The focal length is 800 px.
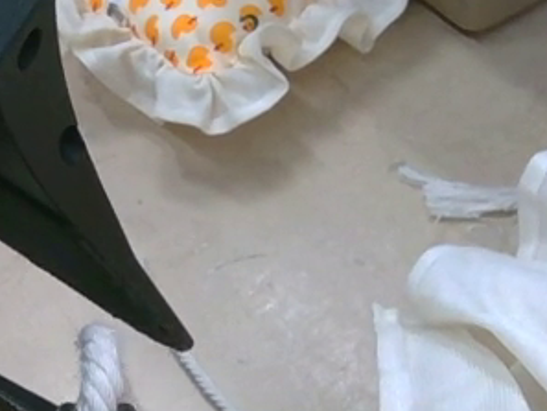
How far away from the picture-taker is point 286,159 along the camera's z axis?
456mm

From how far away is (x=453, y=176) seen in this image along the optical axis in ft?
1.442

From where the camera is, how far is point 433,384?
0.837 ft

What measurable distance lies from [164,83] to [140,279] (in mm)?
253

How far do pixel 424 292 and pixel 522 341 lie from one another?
0.040 meters

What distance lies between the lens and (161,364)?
38.3 centimetres

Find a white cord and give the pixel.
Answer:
(100, 367)

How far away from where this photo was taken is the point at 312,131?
0.466 metres

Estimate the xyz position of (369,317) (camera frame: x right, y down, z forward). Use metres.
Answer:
(0.043, 0.054, 0.392)

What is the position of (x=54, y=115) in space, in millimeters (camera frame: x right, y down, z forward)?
(-44, -18, 157)

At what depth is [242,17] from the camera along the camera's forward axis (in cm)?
45.2

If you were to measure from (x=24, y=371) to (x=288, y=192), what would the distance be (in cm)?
16.8

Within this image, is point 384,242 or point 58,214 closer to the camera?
point 58,214

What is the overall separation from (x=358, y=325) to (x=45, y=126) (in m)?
0.260

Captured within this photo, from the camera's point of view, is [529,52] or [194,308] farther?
[529,52]

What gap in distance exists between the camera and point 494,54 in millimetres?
490

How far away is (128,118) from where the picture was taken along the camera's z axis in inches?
19.11

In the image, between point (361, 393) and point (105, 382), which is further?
point (361, 393)
